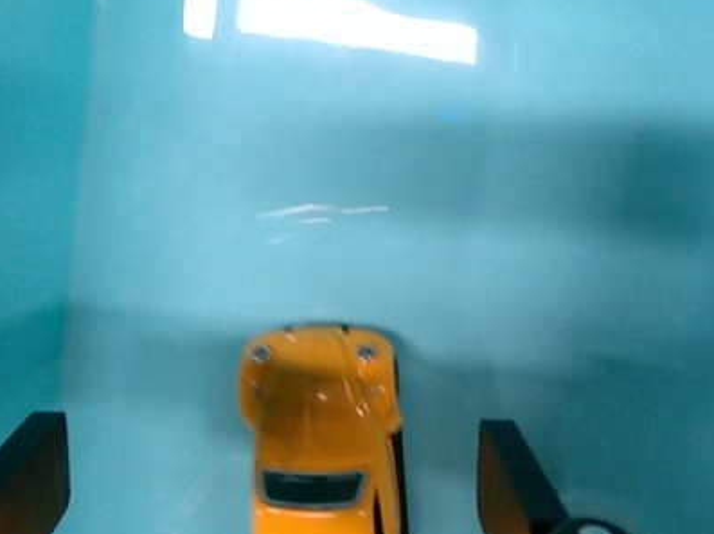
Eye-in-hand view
The lateral move that lines the hand up with the car at column 319, row 385 is 0.010 metres right.
The axial distance from the jaws to the car at column 319, row 385 is 0.043 metres.
